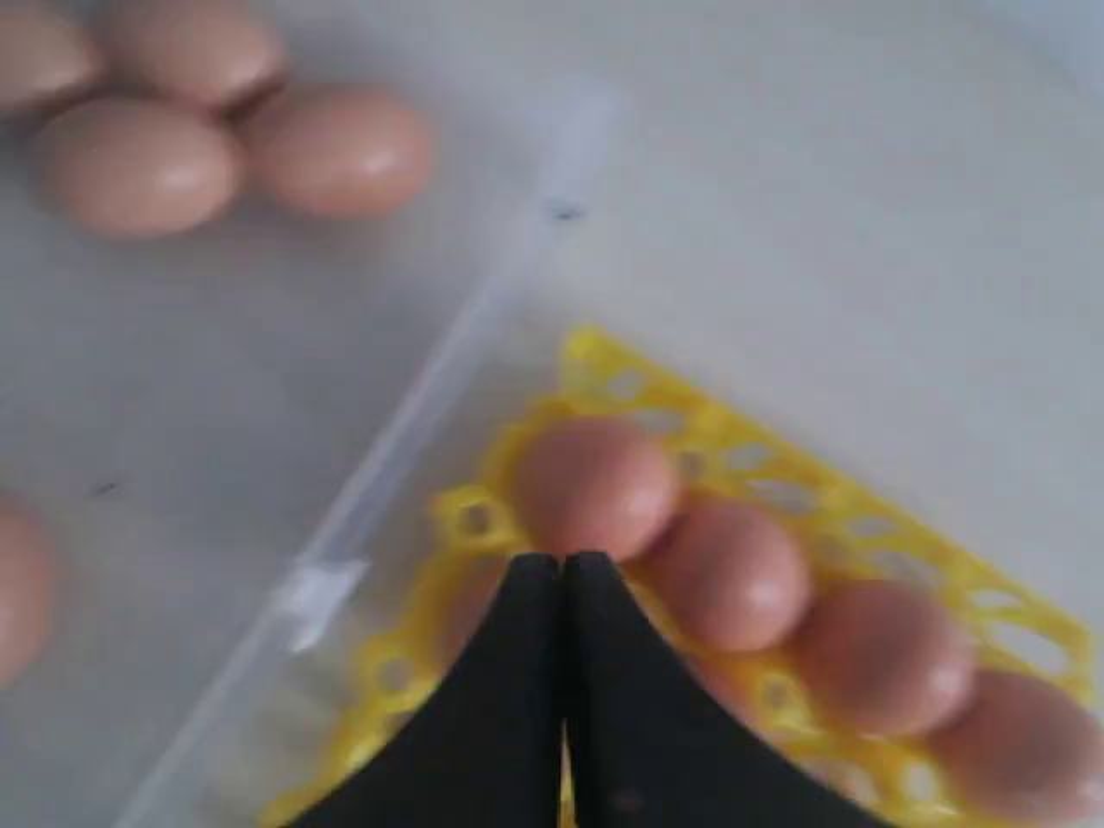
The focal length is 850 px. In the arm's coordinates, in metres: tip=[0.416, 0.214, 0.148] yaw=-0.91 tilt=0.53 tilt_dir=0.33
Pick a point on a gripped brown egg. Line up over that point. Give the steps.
Gripped brown egg: pixel (135, 168)
Spot straight below the gripper: (464, 561)
Gap right in the image: about -0.095 m
Gap up in the image: about 0.106 m
Image right, in the arm's axes = (cos(yaw), sin(yaw)) = (cos(-0.91), sin(-0.91)) = (0.614, -0.790)
Image up, in the arm's axes = (-sin(yaw), cos(yaw)) = (0.790, 0.614)
Move = gap right * image right + gap up * image up = -0.095 * (0.614, -0.790) + 0.106 * (0.790, 0.614) = (0.025, 0.140) m
Goal = tip + move = (0.416, 0.214) + (0.025, 0.140) = (0.441, 0.354) m
Length of the move = sqrt(0.025^2 + 0.140^2) = 0.142 m
Already lined up (within 0.02 m)? 0.142 >= 0.02, so no
